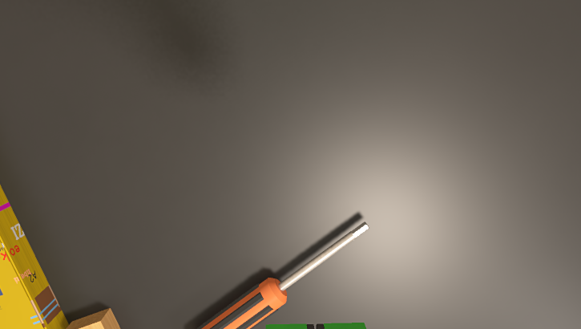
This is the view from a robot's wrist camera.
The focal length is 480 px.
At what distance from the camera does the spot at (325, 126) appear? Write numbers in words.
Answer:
twenty-eight centimetres
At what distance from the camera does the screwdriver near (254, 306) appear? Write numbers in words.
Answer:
twenty-nine centimetres
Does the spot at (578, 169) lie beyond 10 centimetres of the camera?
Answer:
yep
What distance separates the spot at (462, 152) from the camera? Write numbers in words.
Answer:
twenty-nine centimetres
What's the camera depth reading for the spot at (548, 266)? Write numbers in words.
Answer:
thirty centimetres
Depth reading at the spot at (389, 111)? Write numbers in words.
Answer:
twenty-eight centimetres
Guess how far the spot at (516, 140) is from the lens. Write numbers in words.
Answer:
twenty-nine centimetres
